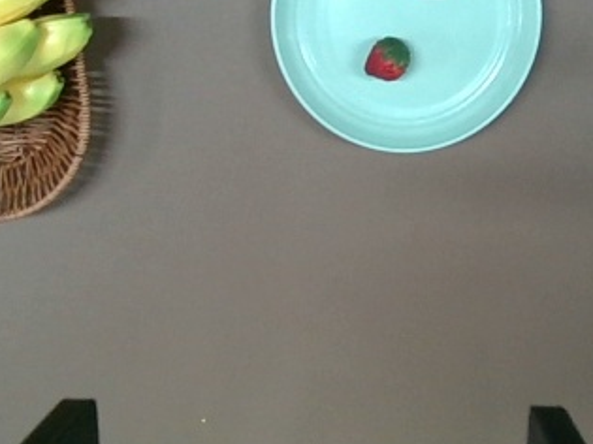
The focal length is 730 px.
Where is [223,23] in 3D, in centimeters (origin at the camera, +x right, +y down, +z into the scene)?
(-5.7, -15.6, 56.8)

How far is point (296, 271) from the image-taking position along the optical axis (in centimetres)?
63.7

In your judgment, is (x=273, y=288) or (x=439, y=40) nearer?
(x=439, y=40)

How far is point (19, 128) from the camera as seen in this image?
61.3 centimetres

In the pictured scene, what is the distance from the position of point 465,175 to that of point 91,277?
1.111 ft

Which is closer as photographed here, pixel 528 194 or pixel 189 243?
pixel 528 194

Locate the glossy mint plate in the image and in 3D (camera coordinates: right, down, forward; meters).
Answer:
[496, 79], at (0.153, -0.109, 0.543)

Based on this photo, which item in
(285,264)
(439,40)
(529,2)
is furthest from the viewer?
(285,264)

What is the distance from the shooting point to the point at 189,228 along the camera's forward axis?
635mm

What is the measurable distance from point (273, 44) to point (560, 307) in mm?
329

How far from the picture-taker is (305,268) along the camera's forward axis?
0.64m

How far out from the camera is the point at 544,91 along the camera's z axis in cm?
55.3

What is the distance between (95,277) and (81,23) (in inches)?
9.31

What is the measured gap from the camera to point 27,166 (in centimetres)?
62.0

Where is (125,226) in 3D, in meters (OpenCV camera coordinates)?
(-0.146, 0.003, 0.643)

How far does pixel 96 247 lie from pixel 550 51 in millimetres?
414

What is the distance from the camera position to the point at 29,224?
2.145 feet

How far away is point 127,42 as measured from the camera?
58.3 cm
